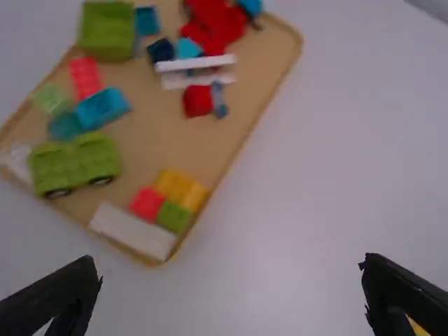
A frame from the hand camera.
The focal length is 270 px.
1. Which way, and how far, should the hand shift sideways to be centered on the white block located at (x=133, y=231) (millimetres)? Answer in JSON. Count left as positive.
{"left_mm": 113}
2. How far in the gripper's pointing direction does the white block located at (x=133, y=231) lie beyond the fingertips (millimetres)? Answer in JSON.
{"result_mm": 183}
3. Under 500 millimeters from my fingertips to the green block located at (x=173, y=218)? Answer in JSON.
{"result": true}
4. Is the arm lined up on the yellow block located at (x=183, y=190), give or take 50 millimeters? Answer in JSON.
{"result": false}
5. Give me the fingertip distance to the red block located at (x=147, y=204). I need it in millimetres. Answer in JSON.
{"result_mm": 239}
